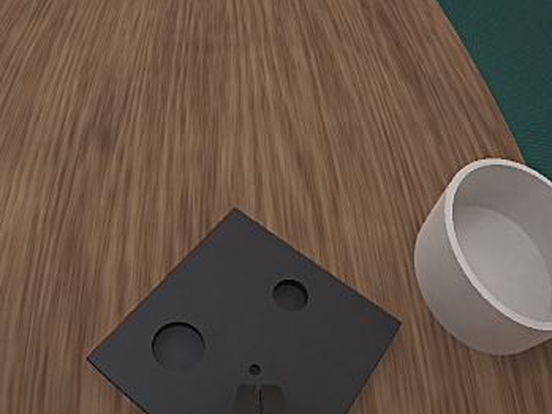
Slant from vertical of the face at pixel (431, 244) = 2 deg
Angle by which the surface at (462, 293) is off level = 89 deg
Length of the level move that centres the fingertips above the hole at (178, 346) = 4 cm
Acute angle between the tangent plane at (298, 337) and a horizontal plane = 0 deg
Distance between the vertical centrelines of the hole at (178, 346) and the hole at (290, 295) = 6 cm
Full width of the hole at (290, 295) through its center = 2 cm
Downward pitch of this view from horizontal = 55 deg
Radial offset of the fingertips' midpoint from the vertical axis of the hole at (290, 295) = 6 cm
